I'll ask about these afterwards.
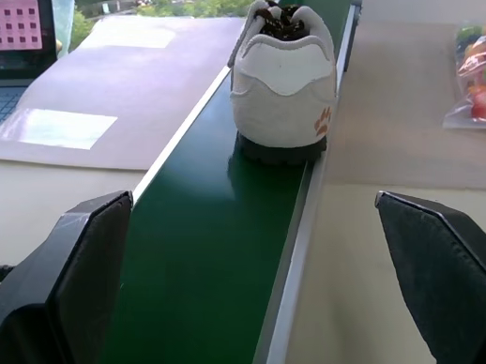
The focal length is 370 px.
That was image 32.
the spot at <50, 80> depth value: 43.0 centimetres
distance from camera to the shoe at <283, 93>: 16.4 centimetres
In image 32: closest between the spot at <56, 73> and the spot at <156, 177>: the spot at <156, 177>
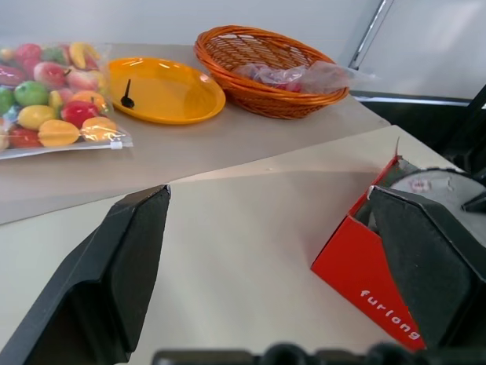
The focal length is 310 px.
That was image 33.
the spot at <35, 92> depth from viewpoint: 31.9 centimetres
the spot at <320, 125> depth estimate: 52.1 centimetres
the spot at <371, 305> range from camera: 25.0 centimetres
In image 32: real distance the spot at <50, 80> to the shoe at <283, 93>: 37.2 centimetres
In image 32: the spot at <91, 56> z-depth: 48.8 centimetres
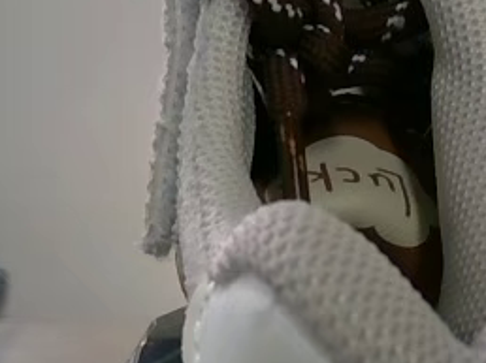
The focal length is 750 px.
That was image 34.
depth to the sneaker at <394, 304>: 5.6 centimetres
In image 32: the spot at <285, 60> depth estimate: 16.3 centimetres
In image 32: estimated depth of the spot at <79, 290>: 6.4 centimetres
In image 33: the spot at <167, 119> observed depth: 39.7 centimetres
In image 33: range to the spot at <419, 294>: 7.6 centimetres
